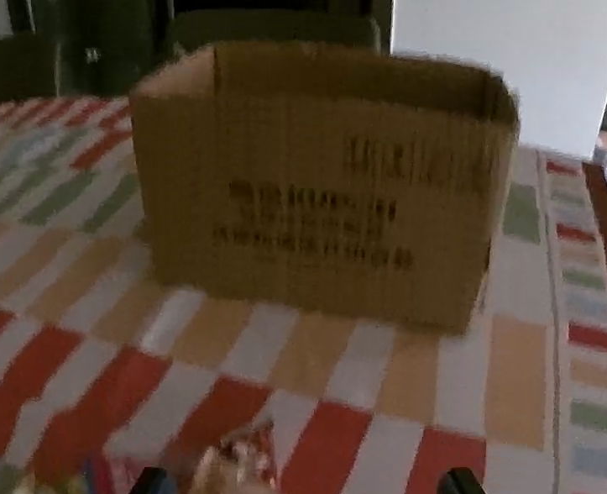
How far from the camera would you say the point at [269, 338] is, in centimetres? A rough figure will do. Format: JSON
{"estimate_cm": 35}
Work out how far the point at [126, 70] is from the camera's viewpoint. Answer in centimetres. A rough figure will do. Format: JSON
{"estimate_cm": 178}
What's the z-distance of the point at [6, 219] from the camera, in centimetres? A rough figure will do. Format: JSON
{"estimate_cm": 49}
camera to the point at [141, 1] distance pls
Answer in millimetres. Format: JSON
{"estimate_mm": 1592}
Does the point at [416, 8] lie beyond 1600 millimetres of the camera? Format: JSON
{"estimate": false}
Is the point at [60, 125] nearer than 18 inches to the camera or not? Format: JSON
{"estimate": false}
